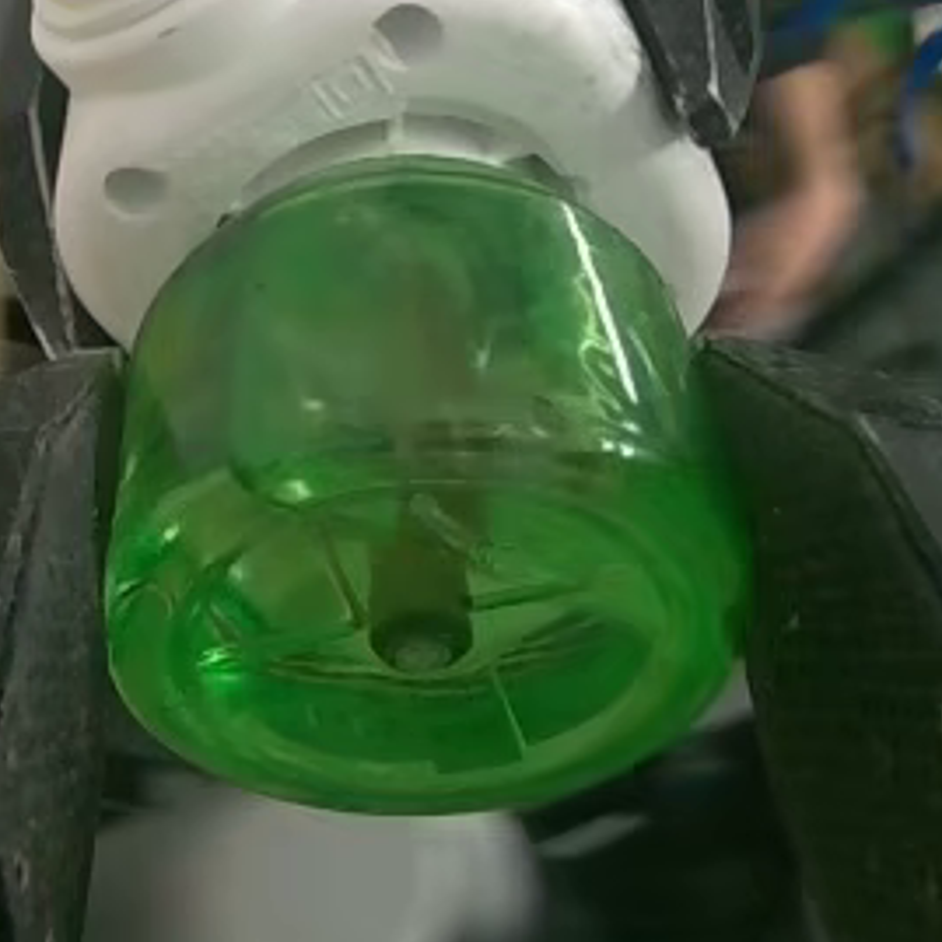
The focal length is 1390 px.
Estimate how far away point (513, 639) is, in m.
0.093
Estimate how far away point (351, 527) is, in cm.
8.6
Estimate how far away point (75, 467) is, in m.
0.085
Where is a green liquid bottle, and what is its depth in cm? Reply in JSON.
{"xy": [411, 488], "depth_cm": 8.4}
